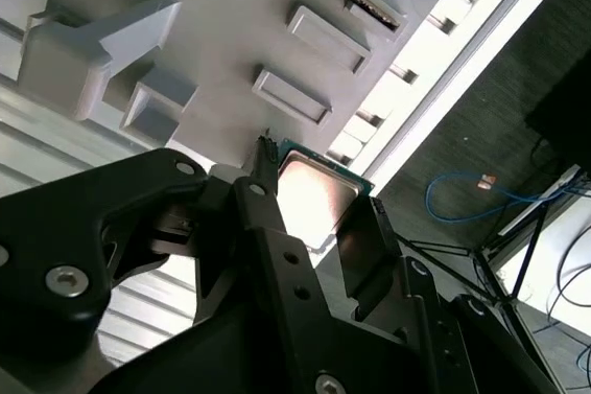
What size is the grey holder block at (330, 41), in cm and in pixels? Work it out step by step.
Real size ≈ 5.6 cm
Edges: (293, 16), (365, 65)
Apparent size = sqrt((365 - 293)^2 + (65 - 16)^2) = 87 px
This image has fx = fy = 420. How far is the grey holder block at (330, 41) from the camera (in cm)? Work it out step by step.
Distance = focal length * real size / apparent size = 420 * 5.6 / 87 = 27.0 cm
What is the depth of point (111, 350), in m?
0.48
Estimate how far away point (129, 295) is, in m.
0.43
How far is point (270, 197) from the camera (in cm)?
11.6
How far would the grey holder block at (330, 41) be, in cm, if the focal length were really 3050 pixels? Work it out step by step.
Distance = focal length * real size / apparent size = 3050 * 5.6 / 87 = 196.3 cm
